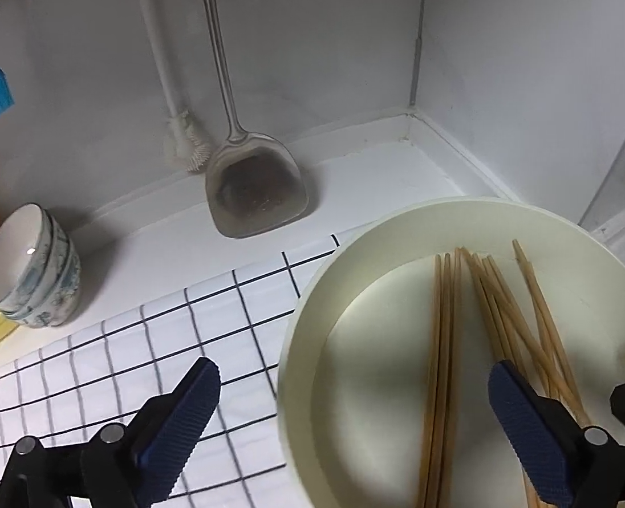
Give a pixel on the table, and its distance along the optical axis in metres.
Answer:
(155, 249), 0.359 metres

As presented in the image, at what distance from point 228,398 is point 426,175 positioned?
0.319m

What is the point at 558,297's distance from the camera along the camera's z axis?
247 millimetres

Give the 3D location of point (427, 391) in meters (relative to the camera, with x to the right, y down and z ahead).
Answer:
(0.078, 0.095, 0.218)

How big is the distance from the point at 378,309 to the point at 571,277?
0.583 ft

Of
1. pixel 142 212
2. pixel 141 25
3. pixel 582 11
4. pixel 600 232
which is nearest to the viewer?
pixel 582 11

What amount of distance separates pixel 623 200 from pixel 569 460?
34.3cm

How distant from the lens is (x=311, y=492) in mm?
150

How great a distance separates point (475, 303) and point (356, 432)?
0.448 feet

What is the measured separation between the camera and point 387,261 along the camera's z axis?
26.9cm

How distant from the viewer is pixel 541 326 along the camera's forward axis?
0.232m

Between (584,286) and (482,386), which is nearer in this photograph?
(482,386)

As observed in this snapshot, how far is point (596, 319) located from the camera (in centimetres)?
22.7

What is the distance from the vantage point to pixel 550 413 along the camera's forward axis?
69 millimetres

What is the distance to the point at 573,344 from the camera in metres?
0.221

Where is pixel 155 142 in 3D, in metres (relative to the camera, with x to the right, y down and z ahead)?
(-0.165, -0.115, 0.324)

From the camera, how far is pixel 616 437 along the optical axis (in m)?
0.164

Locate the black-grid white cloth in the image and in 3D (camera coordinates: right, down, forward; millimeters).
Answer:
(70, 397), at (-237, 132, 255)

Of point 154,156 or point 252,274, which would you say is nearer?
point 252,274
